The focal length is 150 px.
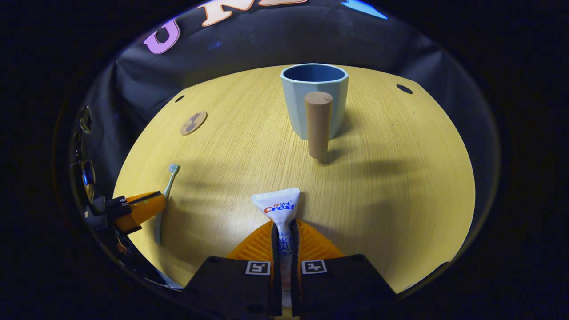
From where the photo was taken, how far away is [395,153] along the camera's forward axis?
15.4cm

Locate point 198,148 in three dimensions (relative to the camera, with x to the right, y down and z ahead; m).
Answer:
(-0.156, -0.033, 0.225)

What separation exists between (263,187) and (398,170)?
17.8 cm

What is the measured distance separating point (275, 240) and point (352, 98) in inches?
11.31

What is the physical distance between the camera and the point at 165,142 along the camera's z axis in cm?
26.6

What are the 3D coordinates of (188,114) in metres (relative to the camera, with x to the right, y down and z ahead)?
(-0.265, -0.159, 0.309)

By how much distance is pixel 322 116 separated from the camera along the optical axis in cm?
10.1

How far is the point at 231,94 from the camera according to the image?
310 mm

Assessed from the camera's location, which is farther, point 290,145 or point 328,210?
point 290,145

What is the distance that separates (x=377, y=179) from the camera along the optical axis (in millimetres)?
143

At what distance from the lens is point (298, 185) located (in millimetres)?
160

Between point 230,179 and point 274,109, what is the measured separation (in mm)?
159

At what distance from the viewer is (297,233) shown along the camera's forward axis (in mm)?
105

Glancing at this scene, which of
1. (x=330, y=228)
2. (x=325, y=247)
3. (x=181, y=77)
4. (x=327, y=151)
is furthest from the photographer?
(x=181, y=77)

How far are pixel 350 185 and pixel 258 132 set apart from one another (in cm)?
15.8

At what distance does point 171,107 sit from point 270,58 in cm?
44.0

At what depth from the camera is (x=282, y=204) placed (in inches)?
5.23

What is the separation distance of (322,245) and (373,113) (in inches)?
9.46

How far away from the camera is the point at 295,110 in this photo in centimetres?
15.1

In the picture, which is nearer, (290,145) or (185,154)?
(290,145)

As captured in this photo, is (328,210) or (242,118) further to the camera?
(242,118)

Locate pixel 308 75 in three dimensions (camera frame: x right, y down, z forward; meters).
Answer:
(0.033, -0.135, 0.153)

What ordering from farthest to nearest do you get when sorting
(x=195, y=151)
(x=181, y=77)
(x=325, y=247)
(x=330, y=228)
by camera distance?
(x=181, y=77), (x=195, y=151), (x=330, y=228), (x=325, y=247)
